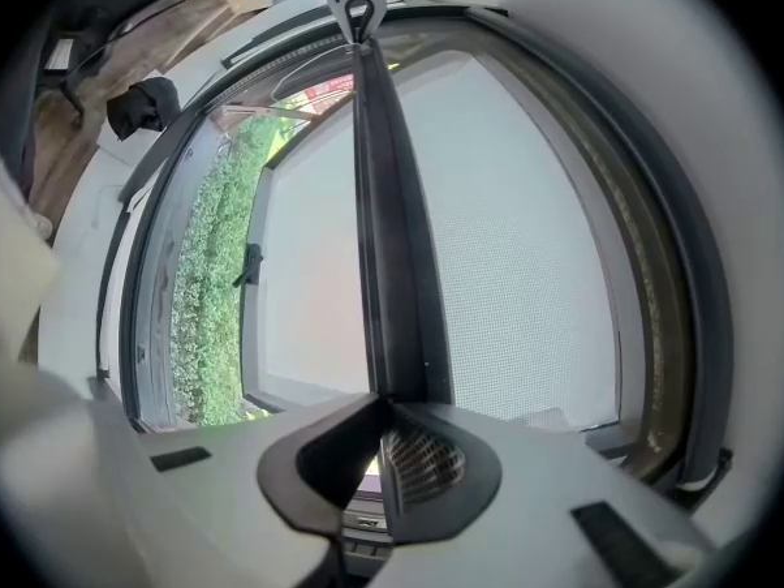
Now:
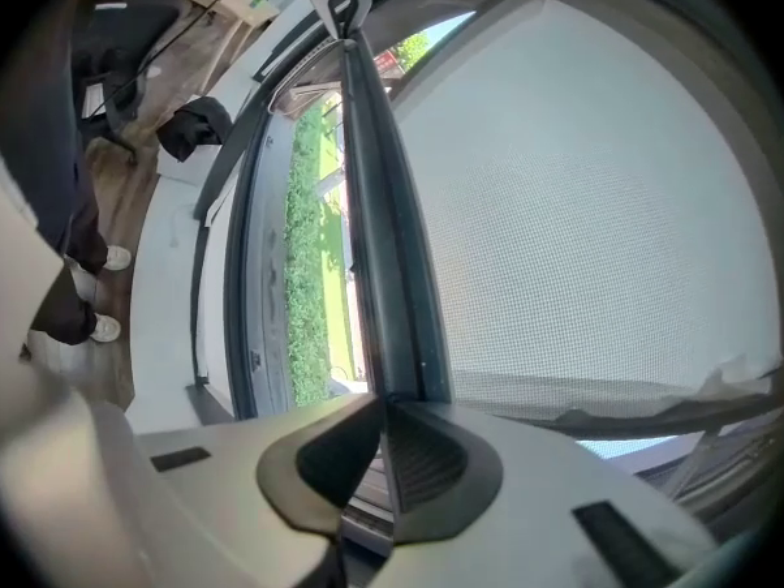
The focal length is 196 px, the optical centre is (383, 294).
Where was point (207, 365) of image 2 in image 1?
[109, 358]
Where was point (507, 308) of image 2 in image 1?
[337, 334]
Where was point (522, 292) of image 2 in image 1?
[348, 322]
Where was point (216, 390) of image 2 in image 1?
[115, 384]
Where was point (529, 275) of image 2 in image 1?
[354, 309]
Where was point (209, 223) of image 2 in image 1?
[131, 209]
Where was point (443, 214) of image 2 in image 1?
[311, 247]
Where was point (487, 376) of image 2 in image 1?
[323, 388]
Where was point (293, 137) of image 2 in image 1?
[215, 150]
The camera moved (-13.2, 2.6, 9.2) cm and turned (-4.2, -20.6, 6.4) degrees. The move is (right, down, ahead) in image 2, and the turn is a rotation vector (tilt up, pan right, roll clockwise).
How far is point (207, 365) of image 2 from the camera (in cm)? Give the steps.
In image 1: (109, 358)
Lens distortion: too large to triangulate
Depth by eye: about 69.7 cm
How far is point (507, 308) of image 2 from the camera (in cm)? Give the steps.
In image 1: (337, 334)
Lens distortion: too large to triangulate
Depth by eye: about 26.4 cm
